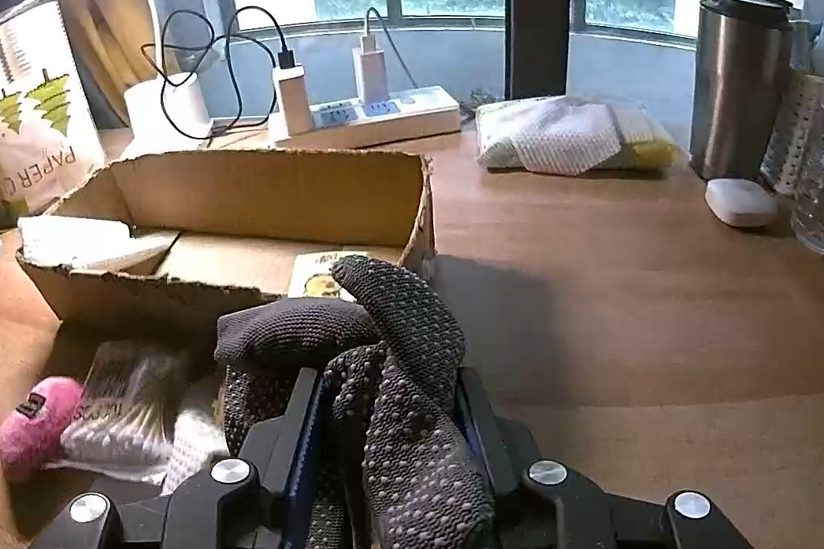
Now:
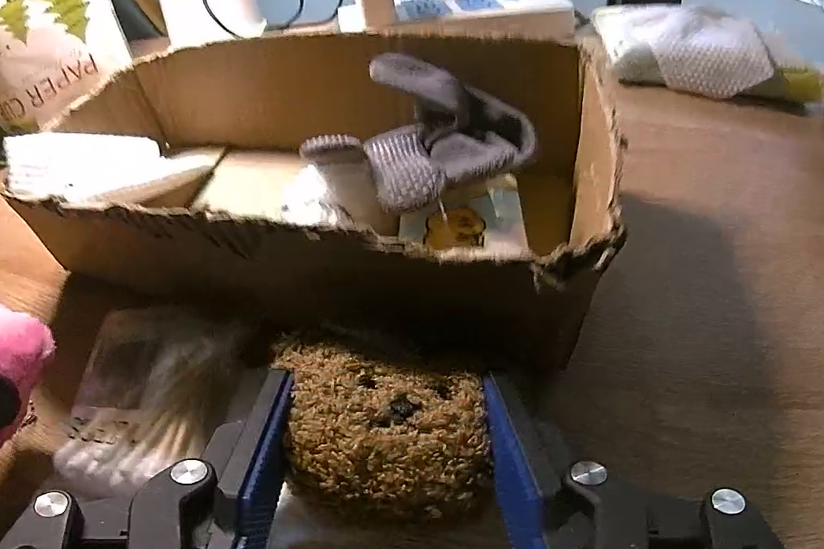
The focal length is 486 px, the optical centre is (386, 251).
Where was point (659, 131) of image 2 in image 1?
[509, 208]
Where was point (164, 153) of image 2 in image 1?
[132, 234]
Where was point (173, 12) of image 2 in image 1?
[136, 112]
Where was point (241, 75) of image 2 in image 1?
[190, 178]
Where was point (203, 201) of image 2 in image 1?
[164, 269]
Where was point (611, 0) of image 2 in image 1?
[506, 88]
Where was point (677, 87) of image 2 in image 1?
[535, 170]
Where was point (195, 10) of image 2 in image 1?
[154, 112]
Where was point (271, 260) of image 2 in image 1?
[205, 306]
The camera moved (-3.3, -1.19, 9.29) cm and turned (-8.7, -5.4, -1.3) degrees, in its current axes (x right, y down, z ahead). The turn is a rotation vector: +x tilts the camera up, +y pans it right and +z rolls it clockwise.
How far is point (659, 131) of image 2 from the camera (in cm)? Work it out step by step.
Match in image 1: (509, 208)
Lens distortion: too large to triangulate
Depth by eye ~ 24.6 cm
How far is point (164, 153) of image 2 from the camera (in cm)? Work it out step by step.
Match in image 1: (132, 234)
Lens distortion: too large to triangulate
Depth by eye ~ 28.7 cm
